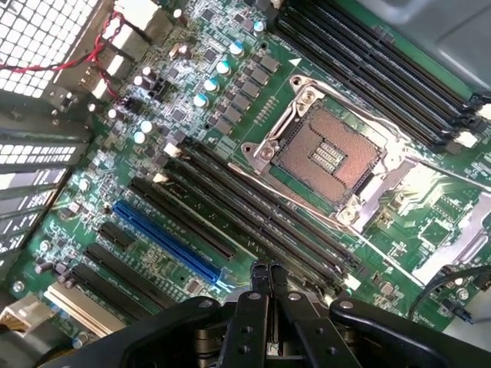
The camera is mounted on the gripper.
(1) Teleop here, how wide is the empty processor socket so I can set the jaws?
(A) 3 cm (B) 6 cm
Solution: B
